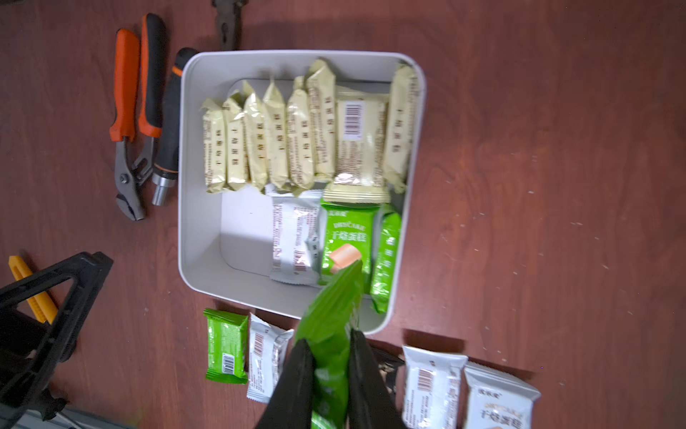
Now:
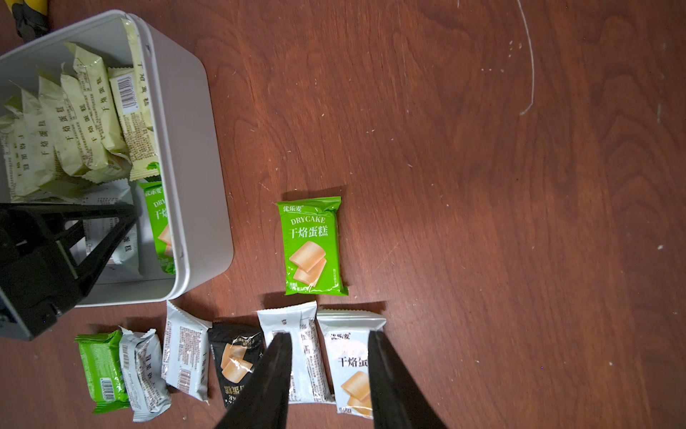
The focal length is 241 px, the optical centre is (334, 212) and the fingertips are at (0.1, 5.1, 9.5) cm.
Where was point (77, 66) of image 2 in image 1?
[312, 81]
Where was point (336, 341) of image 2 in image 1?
[482, 395]
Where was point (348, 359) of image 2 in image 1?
[490, 414]
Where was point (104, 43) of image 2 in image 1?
[353, 67]
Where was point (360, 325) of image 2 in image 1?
[513, 391]
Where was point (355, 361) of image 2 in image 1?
[497, 418]
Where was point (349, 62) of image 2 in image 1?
[579, 153]
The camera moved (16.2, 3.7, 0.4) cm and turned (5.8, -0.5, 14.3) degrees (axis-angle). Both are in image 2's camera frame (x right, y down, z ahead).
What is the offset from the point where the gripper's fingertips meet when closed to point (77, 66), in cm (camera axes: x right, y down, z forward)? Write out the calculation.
In image 1: (312, 81)
Lens distortion: small
Without the rotation = (312, 81) rotated by (-5.8, 0.5, -14.3) degrees = (288, 120)
Shift in x = 288 - 77 = 211 px
Pixels from centre = 288 - 334 = -46 px
Depth = (focal length * move right - pixels from centre * move ahead) / shift = (241 * 16.2 - (-46) * 0.4) / 211 = (3904.2 - (-18.4)) / 211 = 3922.6 / 211 = 18.6 cm
Right of the camera ~ -19.9 cm
Down from the camera ~ -10.5 cm
From the fingertips = (right, down, depth) - fingertips = (-19.9, -10.5, 18.6) - (0.1, 5.1, 9.5) = (-20.0, -15.6, 9.1) cm
Between the fingers? no
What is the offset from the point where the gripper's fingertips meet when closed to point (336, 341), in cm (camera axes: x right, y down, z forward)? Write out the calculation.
In image 1: (482, 395)
Lens distortion: small
Without the rotation = (482, 395) rotated by (-5.8, 0.5, -14.3) degrees = (544, 390)
Shift in x = 544 - 336 = 208 px
Pixels from centre = 544 - 334 = 210 px
Depth = (focal length * move right - pixels from centre * move ahead) / shift = (241 * 16.2 - 210 * 0.4) / 208 = (3904.2 - 84) / 208 = 3820.2 / 208 = 18.4 cm
Right of the camera ~ 0.1 cm
Down from the camera ~ 9.2 cm
From the fingertips = (right, down, depth) - fingertips = (0.1, 9.2, 18.4) - (0.1, 5.1, 9.5) = (0.0, 4.1, 8.9) cm
Between the fingers? no
